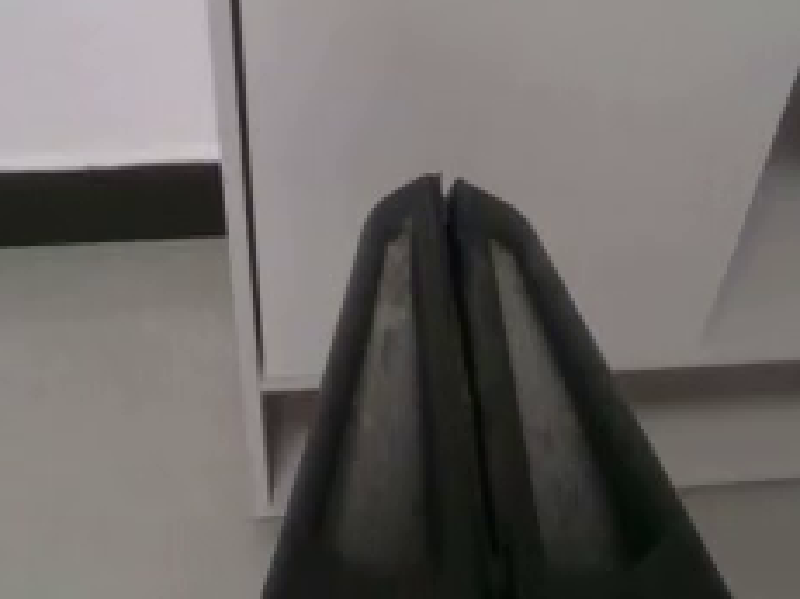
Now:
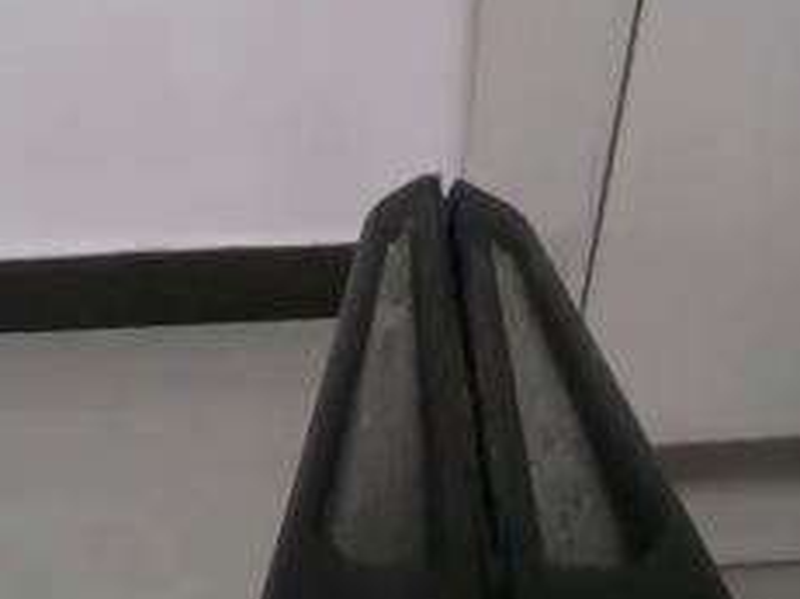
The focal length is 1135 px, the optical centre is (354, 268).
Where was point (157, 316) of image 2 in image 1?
out of view
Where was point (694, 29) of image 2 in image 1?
out of view
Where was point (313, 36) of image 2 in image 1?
out of view
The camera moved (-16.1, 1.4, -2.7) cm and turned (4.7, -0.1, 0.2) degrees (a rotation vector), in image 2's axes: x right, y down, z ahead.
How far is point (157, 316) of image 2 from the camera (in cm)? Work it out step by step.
In image 1: out of view, so can't triangulate
Estimated depth ≈ 83.2 cm
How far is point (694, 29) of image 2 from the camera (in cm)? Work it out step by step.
In image 1: out of view, so can't triangulate
Estimated depth ≈ 45.8 cm
